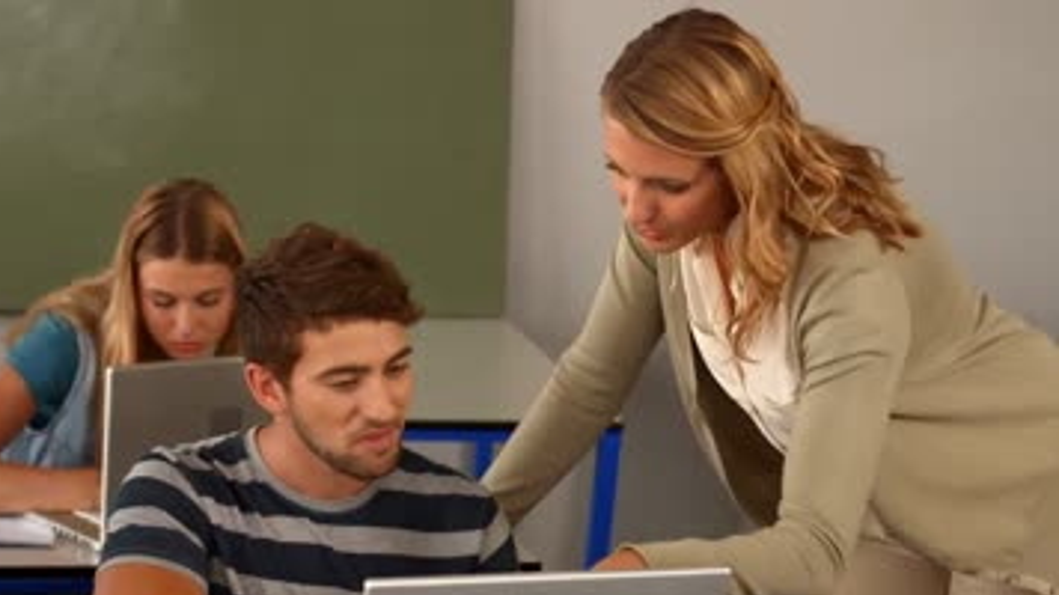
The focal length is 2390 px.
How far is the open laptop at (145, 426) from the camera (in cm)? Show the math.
Endpoints: (38, 516), (237, 358)
Actual size ≈ 32.6 cm
Apparent size = sqrt((237 - 38)^2 + (516 - 358)^2) = 254 px
Distance = focal length * actual size / apparent size = 2390 * 32.6 / 254 = 306.7 cm
